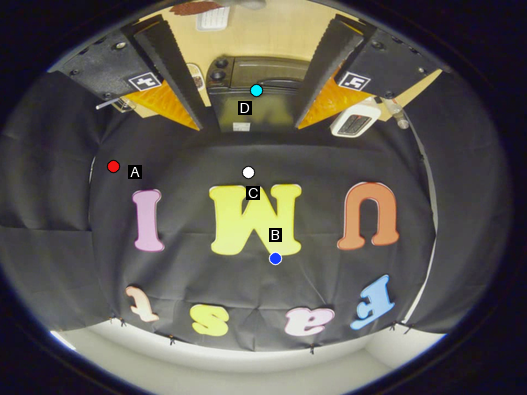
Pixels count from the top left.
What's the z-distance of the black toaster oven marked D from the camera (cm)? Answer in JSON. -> {"result_cm": 31.3}
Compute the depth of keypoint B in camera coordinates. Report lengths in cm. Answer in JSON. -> {"result_cm": 65.9}
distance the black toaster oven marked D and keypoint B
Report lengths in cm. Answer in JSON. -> {"result_cm": 64.4}
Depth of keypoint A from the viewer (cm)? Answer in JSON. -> {"result_cm": 62.2}
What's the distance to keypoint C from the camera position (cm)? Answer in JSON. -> {"result_cm": 66.3}
